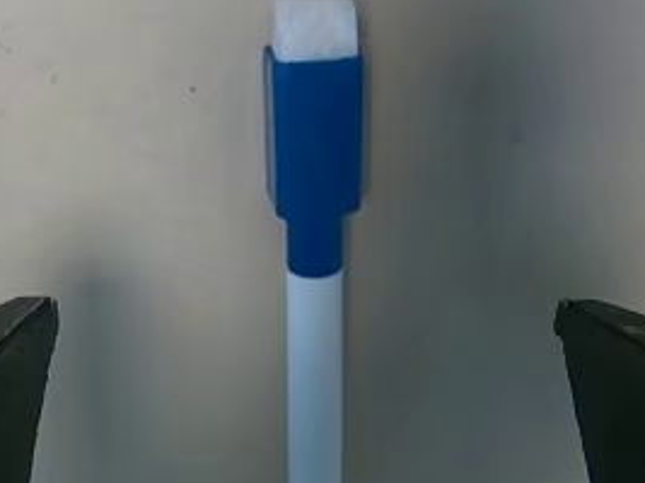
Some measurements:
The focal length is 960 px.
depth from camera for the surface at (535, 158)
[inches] The surface at (535, 158) sits about 5.9 in away.
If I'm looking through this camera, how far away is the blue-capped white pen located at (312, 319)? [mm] Approximately 147 mm.
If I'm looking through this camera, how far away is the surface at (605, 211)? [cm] I'd estimate 15.5 cm.
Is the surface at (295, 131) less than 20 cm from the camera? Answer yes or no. yes
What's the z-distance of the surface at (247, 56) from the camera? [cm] 13.3 cm from the camera.
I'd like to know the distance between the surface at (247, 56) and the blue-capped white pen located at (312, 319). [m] 0.041 m
